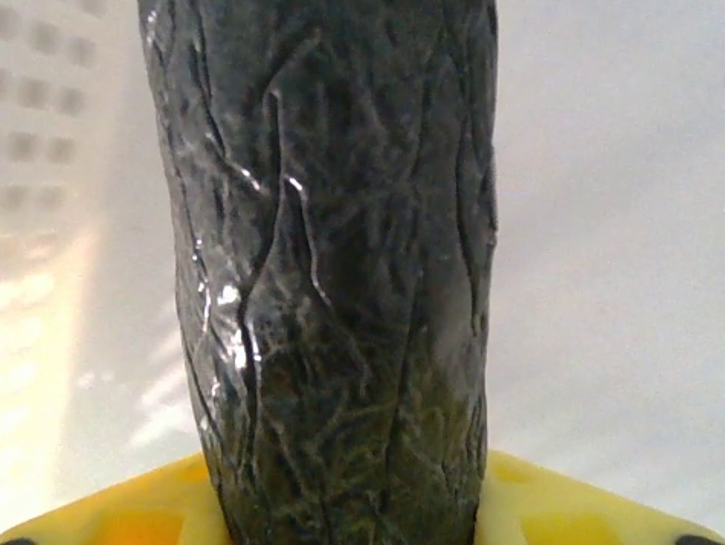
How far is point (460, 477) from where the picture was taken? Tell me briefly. About 6.8 cm.
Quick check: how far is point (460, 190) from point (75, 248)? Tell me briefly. They're about 17.4 cm apart.
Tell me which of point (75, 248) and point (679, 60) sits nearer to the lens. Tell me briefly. Point (679, 60) is nearer the lens.
